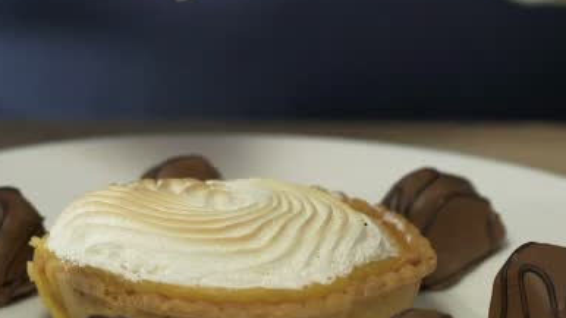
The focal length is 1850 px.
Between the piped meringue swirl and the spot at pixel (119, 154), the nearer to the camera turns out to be the piped meringue swirl.
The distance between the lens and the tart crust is 41.6 cm.
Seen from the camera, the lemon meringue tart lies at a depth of 41.9 cm.
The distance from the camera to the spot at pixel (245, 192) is 45.6 cm.
